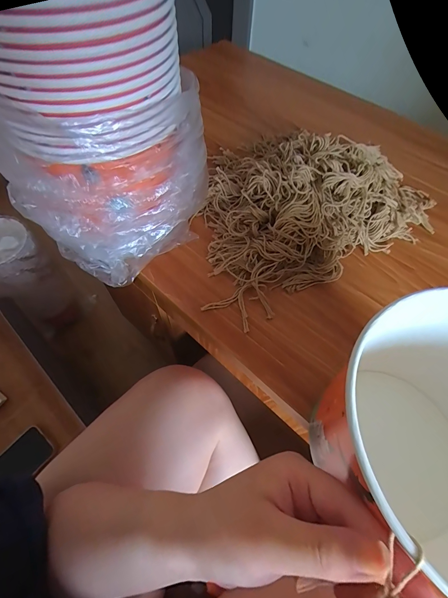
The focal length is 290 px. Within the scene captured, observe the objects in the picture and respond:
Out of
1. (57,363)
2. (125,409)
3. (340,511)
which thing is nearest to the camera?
(340,511)

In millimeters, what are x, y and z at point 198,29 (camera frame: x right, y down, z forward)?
(-65, -696, 750)

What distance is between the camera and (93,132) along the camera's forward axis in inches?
8.18

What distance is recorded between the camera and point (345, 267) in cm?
35.1

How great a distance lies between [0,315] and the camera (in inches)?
25.87

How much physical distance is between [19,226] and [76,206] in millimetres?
686

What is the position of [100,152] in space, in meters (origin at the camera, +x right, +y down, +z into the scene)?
(-0.095, -0.113, 0.223)

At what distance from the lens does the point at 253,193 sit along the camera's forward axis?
34.7 cm

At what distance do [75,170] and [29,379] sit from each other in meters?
0.52

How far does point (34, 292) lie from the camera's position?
83.0 cm

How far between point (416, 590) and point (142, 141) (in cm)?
31.7

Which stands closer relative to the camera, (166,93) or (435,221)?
(166,93)

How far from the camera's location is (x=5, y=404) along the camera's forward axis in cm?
58.1

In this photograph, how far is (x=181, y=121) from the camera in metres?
0.25

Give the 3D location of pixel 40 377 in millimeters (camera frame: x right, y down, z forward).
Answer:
(-373, 159, 590)

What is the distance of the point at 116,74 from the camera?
19.0 cm

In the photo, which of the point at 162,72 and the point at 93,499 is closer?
the point at 162,72

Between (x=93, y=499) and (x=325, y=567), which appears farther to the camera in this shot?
(x=93, y=499)

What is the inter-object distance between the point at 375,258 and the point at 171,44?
12.05 inches

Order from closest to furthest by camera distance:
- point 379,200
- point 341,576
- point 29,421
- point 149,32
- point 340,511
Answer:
1. point 341,576
2. point 340,511
3. point 149,32
4. point 379,200
5. point 29,421

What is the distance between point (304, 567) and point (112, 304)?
1.14 m

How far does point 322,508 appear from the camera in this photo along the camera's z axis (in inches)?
6.17

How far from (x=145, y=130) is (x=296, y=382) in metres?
0.27
